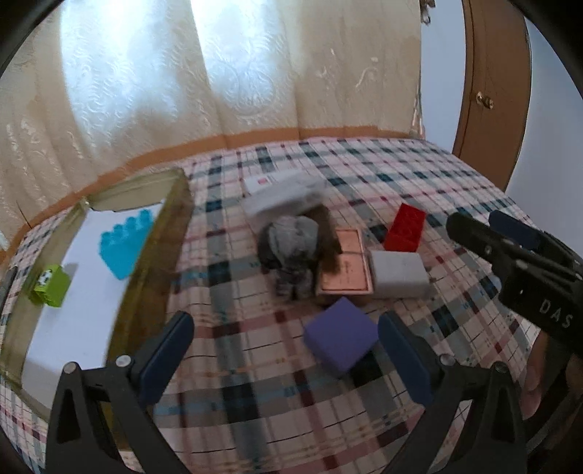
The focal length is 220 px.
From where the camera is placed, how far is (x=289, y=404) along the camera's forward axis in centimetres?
11.3

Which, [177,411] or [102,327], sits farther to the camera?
[102,327]

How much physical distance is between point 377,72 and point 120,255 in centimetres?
53.1

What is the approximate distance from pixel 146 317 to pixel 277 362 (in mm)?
97

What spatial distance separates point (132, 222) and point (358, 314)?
207 millimetres

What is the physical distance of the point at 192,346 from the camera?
0.139m

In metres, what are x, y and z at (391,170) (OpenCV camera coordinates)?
(0.178, -0.132, 0.327)

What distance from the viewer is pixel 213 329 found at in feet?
0.498

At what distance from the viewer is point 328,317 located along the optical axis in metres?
0.136

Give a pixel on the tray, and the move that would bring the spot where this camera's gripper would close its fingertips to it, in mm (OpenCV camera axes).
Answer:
(175, 219), offset (-109, -65, 71)

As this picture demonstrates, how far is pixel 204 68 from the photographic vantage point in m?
0.267

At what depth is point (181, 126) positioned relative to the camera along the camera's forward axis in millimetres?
337

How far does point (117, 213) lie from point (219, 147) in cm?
22.9

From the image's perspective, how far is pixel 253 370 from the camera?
0.130 m

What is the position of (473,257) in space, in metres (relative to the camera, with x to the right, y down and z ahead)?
(0.213, 0.009, 0.185)

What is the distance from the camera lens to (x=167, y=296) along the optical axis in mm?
169

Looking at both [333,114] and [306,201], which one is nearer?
[306,201]

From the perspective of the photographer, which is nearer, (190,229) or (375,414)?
(375,414)
